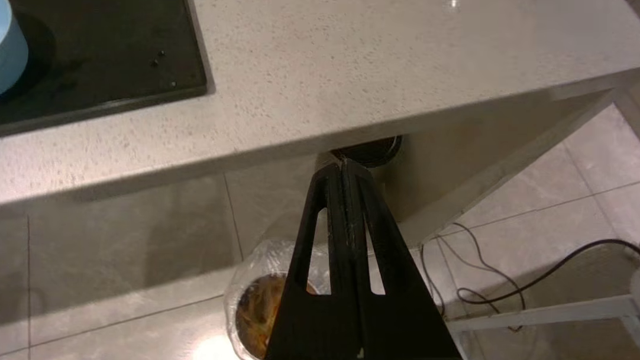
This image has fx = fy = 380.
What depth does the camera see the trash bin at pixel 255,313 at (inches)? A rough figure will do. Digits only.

37

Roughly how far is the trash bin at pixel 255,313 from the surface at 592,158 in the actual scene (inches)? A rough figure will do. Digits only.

51

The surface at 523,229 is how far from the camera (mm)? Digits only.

1265

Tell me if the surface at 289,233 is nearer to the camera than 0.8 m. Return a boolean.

False

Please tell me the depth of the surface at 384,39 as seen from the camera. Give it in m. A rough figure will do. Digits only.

0.43

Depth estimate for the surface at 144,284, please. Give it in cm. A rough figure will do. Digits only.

110

